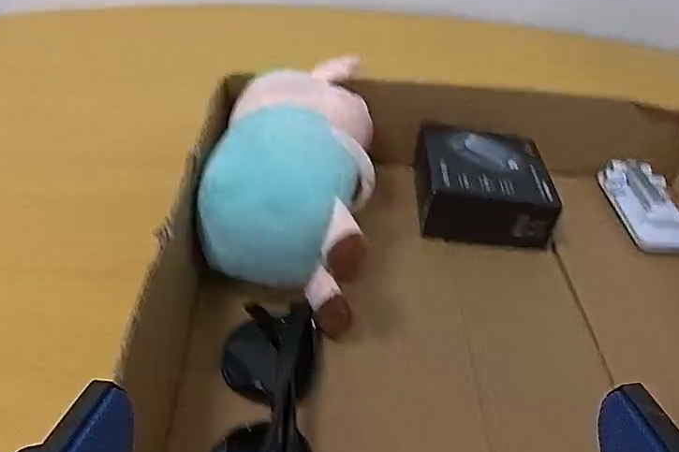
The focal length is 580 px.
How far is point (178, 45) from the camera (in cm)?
71.7
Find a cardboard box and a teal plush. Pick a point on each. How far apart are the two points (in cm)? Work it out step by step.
Cardboard box: at (450, 425), depth ≈ 29.9 cm
Teal plush: at (273, 180), depth ≈ 31.5 cm
Difference across the image ≈ 16.6 cm
Depth difference = 31.5 - 29.9 = 1.6 cm
Straight-line distance = sqrt(difference across the image^2 + depth difference^2) = sqrt(16.6^2 + 1.6^2) = 16.7 cm
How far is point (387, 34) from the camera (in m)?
0.815
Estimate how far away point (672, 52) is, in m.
0.968
